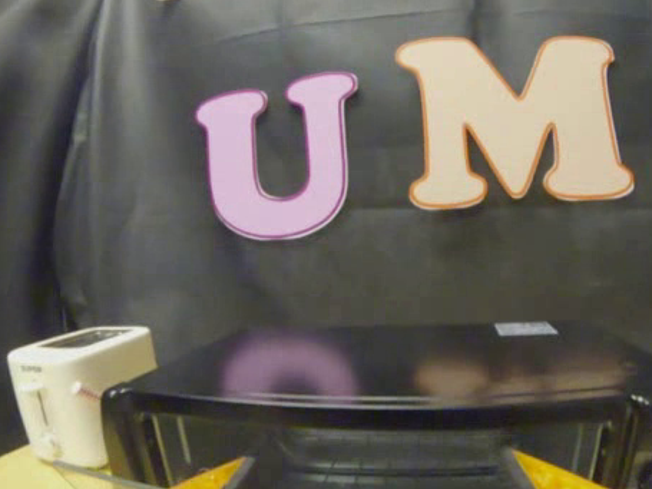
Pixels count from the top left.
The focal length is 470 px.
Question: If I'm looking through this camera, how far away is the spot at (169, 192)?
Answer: 813 mm or so.

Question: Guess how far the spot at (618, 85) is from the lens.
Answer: Maybe 604 mm.

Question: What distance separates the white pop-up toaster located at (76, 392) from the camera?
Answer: I'd estimate 404 mm.

